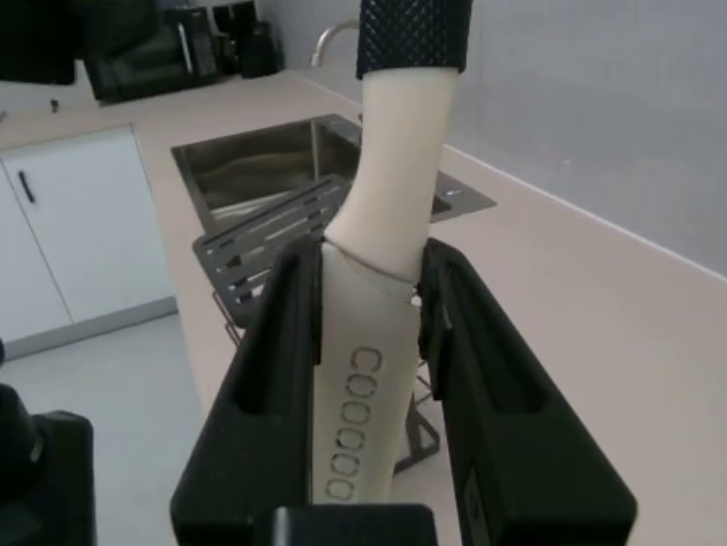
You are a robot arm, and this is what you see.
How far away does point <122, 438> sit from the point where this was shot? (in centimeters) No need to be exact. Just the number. 149
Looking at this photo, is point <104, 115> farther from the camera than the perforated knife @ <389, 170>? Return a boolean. true
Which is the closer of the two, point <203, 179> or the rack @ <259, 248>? rack @ <259, 248>
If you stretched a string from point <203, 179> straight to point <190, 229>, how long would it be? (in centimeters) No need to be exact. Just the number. 29
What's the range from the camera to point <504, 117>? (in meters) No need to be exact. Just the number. 0.93
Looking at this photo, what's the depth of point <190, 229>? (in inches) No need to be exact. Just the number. 34
